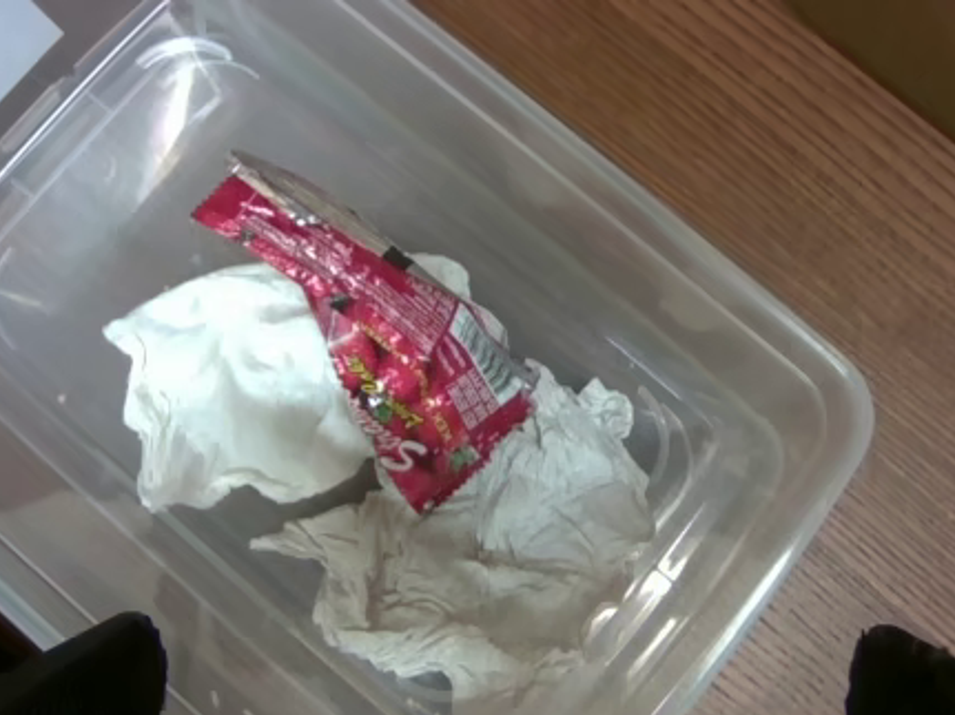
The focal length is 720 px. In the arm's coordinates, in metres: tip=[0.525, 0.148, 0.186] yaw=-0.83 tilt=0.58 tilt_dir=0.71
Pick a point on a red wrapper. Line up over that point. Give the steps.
Red wrapper: at (430, 377)
Spot straight below the gripper: (498, 551)
Offset right in the image ≈ -0.023 m
Offset up in the image ≈ 0.061 m
Image right, in the arm's axes = (cos(yaw), sin(yaw)) = (cos(-0.83), sin(-0.83)) = (0.675, -0.738)
Image up, in the arm's axes = (-sin(yaw), cos(yaw)) = (0.738, 0.675)
Move = offset right × image right + offset up × image up = -0.023 × (0.675, -0.738) + 0.061 × (0.738, 0.675) = (0.029, 0.058) m
Target = tip + move = (0.525, 0.148) + (0.029, 0.058) = (0.554, 0.206) m
Length of the move = √(0.029² + 0.058²) = 0.065 m
Already lined up (within 0.02 m)? 0.065 ≥ 0.02, so no
